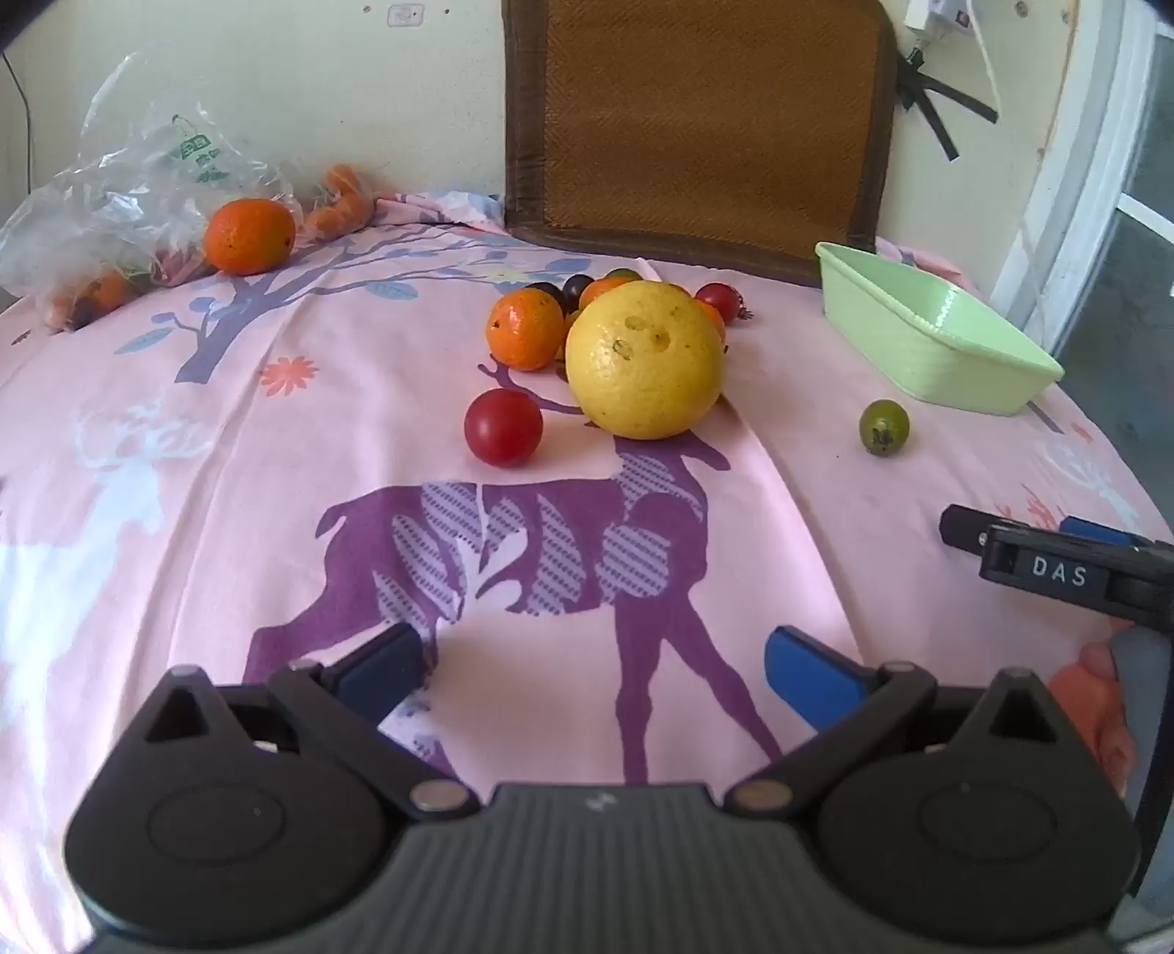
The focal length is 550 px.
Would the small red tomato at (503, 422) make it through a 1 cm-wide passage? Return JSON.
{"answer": false}
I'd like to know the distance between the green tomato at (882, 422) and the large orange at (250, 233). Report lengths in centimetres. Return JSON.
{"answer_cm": 41.9}
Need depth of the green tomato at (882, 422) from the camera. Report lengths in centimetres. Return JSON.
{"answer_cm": 23.8}
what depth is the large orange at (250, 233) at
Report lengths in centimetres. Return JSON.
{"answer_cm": 29.6}
